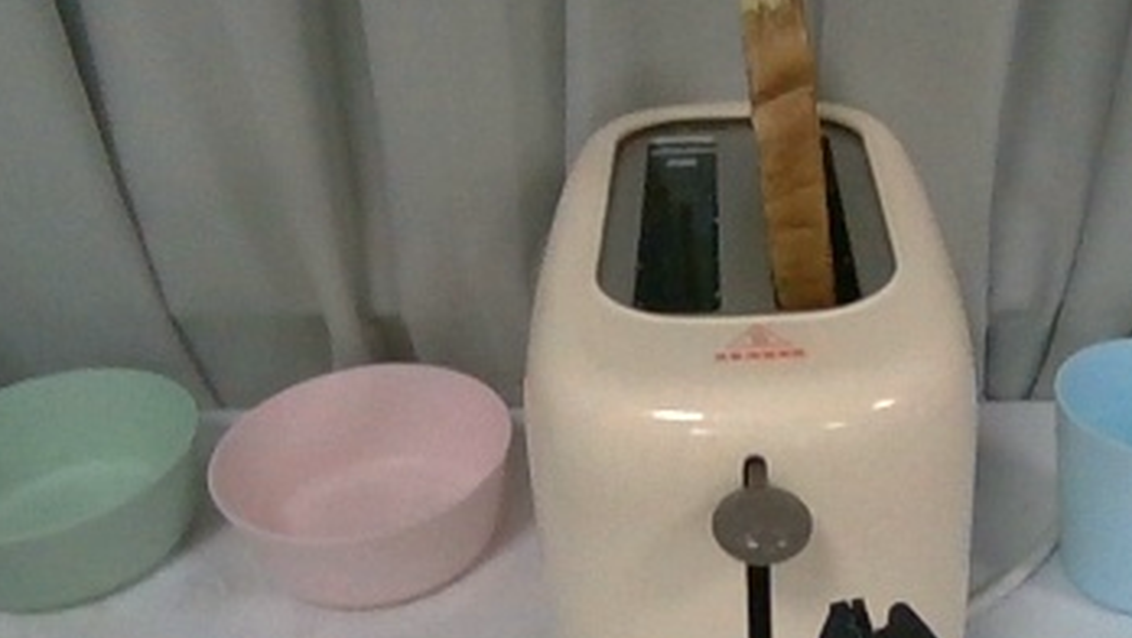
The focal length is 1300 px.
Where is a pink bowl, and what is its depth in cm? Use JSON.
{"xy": [362, 476], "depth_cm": 56.1}
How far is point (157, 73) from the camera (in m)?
0.51
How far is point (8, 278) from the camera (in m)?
0.55
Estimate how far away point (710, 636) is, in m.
0.35
